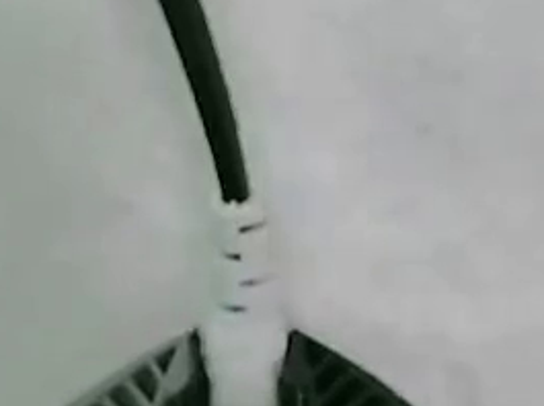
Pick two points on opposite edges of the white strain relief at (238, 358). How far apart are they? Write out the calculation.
Physical span ~ 1.1 cm
Edges: (203, 358), (281, 359)
Apparent span = sqrt((281 - 203)**2 + (359 - 358)**2) = 78 px
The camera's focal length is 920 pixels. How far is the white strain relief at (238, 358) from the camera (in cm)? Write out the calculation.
Depth = focal length * physical span / apparent span = 920 * 1.1 / 78 = 13.0 cm
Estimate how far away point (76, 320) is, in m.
0.155
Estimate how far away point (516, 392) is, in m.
0.130
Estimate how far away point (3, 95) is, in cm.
14.7
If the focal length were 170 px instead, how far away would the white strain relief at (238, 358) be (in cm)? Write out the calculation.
Depth = focal length * physical span / apparent span = 170 * 1.1 / 78 = 2.4 cm
